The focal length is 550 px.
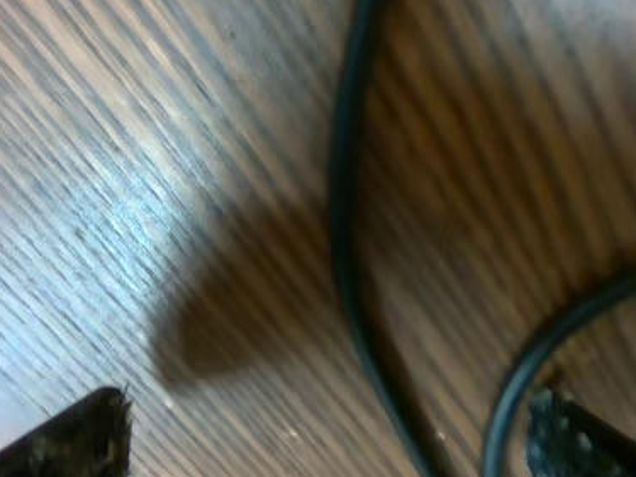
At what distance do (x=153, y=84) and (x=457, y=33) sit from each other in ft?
0.144

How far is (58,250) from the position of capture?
3.84 inches

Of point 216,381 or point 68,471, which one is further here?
point 216,381

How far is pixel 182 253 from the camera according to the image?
94 millimetres

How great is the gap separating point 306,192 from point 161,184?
0.023m

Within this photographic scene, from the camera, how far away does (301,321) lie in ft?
0.315

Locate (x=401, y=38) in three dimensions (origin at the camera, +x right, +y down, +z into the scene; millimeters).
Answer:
(11, -27, 73)

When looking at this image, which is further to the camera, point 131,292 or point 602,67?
point 131,292

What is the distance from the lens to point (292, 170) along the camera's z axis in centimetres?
8.4

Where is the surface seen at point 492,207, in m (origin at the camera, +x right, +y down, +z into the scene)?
(0.026, -0.005, 0.081)

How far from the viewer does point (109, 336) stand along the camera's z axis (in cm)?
10.5

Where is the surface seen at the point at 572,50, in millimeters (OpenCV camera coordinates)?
(33, -25, 70)

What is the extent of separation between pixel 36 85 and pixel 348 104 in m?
0.048

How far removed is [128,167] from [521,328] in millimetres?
69

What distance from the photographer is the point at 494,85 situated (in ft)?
0.241

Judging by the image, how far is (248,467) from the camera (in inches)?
4.51

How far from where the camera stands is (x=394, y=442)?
0.345ft

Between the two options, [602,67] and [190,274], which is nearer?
[602,67]

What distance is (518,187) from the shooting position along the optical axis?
0.079 m

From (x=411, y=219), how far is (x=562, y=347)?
3.4cm
